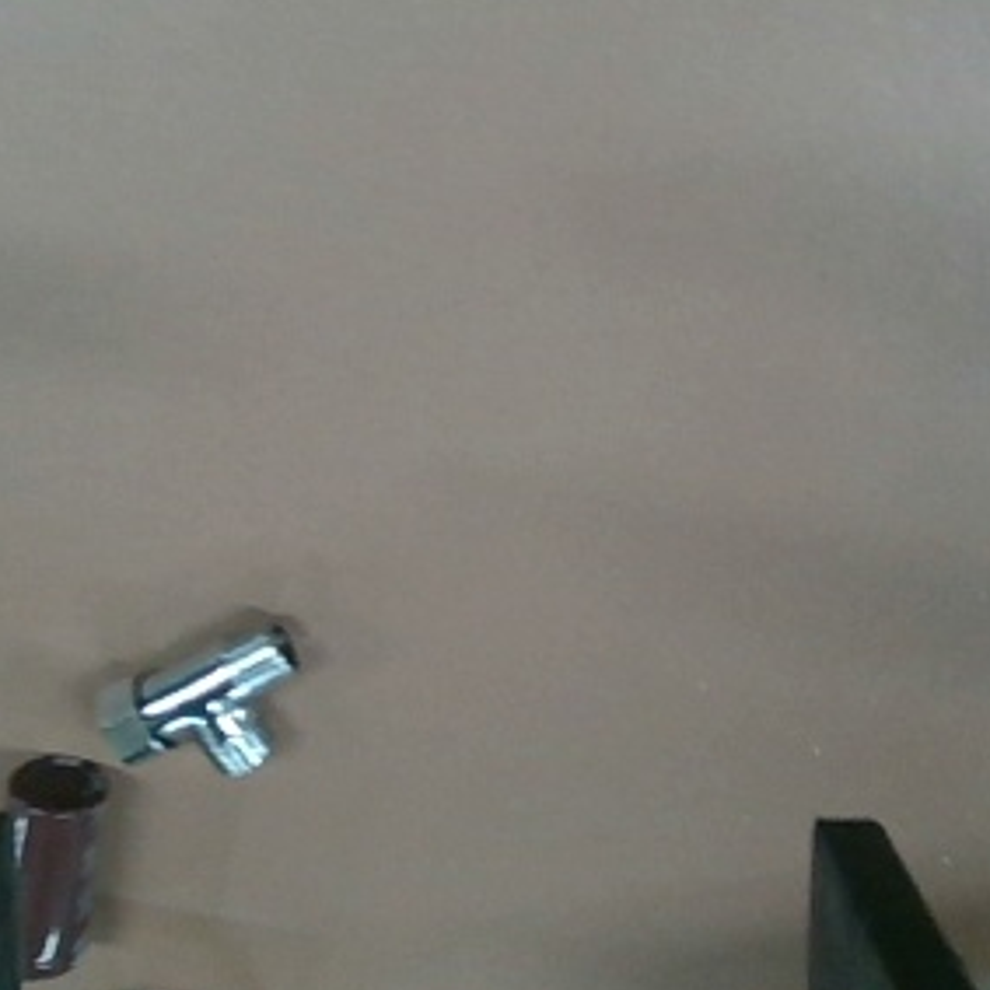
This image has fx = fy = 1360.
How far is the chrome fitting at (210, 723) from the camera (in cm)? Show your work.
Actual size ≈ 3.8 cm
Edge pixels: (188, 656), (228, 776)
Size in pixels = sqrt((228 - 188)^2 + (776 - 656)^2) = 126 px
Depth = focal length * actual size / size in pixels = 1360 * 3.8 / 126 = 41.0 cm
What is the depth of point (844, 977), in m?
0.14
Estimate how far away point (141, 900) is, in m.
0.43
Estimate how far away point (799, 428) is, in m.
0.39
